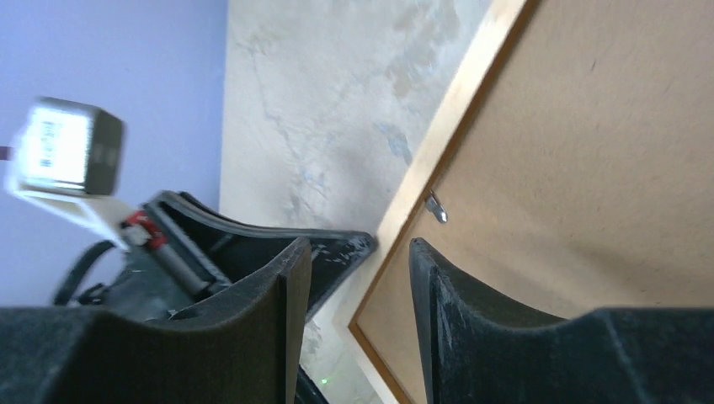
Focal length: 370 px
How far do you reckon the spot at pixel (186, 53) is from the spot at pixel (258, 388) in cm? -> 44.6 cm.
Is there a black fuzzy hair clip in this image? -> No.
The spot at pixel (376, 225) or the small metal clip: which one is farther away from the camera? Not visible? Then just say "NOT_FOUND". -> The spot at pixel (376, 225).
